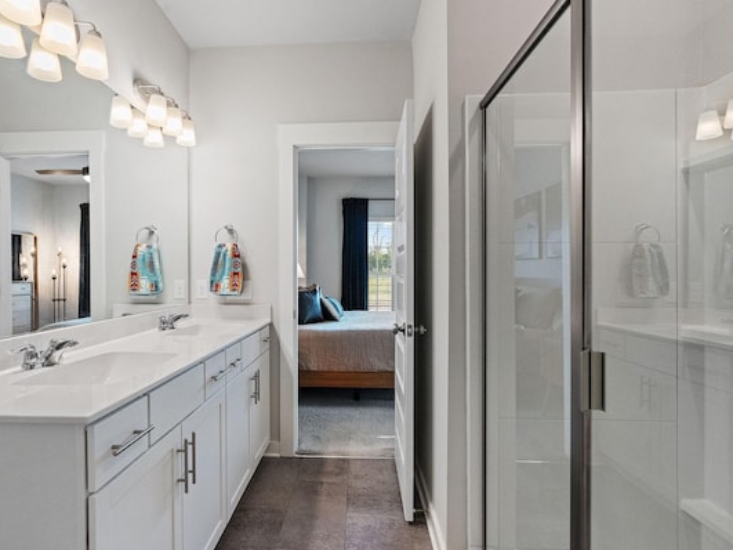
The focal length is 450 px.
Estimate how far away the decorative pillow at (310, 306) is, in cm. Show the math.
Edge pixels: (312, 284), (312, 323)
Physical size ≈ 38.9 cm
Apparent size = 323 − 284 = 39 px
Depth = focal length × physical size ÷ apparent size = 450 × 38.9 ÷ 39 = 448.8 cm
